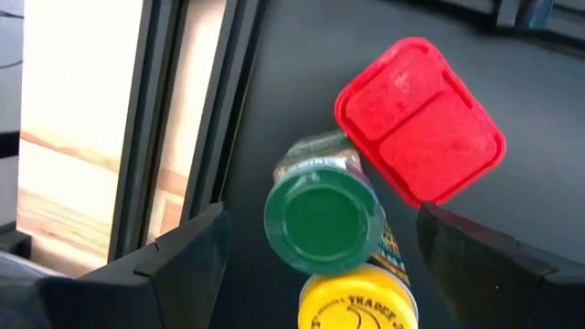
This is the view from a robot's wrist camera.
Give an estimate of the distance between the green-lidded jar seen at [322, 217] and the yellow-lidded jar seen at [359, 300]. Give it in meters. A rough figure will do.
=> About 0.04 m
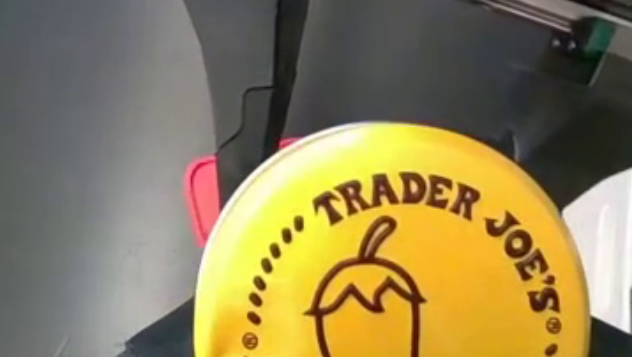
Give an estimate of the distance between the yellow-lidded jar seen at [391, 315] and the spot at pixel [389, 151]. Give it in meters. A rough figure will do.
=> About 0.02 m
